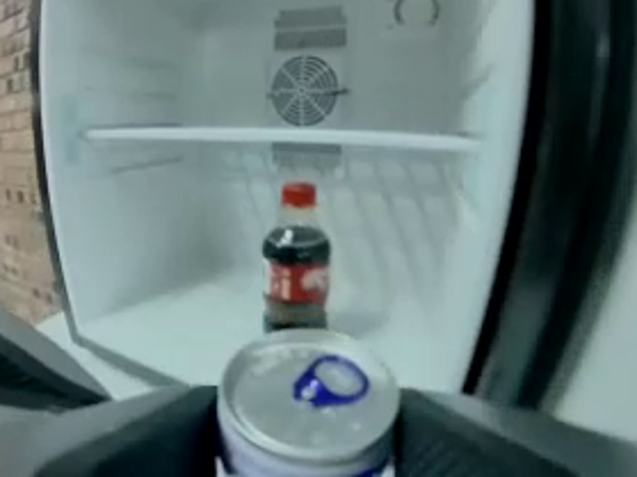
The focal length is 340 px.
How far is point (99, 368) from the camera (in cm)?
34.9
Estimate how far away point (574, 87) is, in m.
0.110
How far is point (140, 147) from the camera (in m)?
0.384
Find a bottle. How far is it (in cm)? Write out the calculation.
Location: (295, 249)
Endpoints: (265, 256), (329, 256)
Apparent size = 329 - 265 = 64 px
True size ~ 5.3 cm
Distance = focal length * true size / apparent size = 340 * 5.3 / 64 = 28.2 cm
